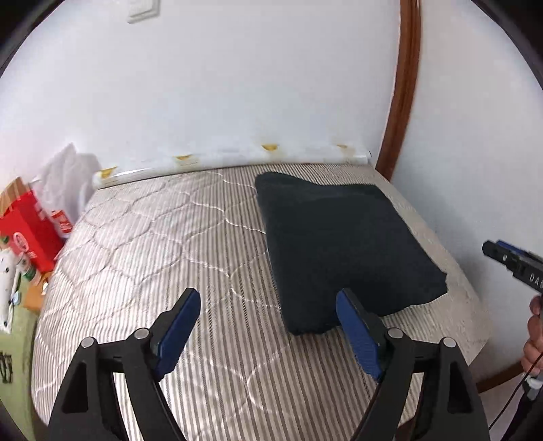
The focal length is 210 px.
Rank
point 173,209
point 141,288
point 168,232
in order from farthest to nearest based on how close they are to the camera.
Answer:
point 173,209, point 168,232, point 141,288

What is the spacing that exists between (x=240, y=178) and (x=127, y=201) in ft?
0.967

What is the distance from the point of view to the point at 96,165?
18.66 inches

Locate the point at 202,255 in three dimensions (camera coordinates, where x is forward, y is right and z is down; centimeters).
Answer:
(32.5, -10.8, 3.6)

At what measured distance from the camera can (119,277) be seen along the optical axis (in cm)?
27.4

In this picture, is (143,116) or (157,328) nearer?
(157,328)

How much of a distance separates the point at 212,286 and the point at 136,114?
0.527 metres

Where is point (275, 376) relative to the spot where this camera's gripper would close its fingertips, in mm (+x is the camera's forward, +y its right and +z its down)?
(67, 8, 130)

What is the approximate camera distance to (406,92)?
1.553 feet

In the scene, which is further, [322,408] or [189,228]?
[189,228]

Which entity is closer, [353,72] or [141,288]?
[141,288]

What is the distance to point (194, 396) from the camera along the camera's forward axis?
17.0 cm

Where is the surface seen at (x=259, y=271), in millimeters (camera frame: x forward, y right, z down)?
(312, -14, 58)

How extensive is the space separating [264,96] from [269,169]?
21.5cm

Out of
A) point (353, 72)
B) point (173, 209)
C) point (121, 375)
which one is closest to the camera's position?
point (121, 375)

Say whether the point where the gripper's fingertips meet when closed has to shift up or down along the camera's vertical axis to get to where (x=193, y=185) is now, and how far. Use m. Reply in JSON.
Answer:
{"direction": "up", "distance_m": 0.152}

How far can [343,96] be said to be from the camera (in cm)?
51.8

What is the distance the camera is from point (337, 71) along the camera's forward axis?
46.3cm

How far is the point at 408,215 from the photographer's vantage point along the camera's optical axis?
39.7 centimetres

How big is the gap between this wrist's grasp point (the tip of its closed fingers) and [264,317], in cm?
14.7

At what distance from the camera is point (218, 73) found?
0.423 metres

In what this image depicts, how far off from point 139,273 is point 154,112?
446 mm

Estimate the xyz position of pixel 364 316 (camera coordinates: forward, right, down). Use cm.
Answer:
(8.2, 4.4, 3.8)

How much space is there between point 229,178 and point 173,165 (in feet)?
0.529

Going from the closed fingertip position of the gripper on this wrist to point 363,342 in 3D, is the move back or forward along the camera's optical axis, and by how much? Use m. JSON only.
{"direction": "back", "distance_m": 0.058}

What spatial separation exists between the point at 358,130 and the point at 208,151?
0.497 m

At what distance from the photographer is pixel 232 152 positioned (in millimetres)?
535
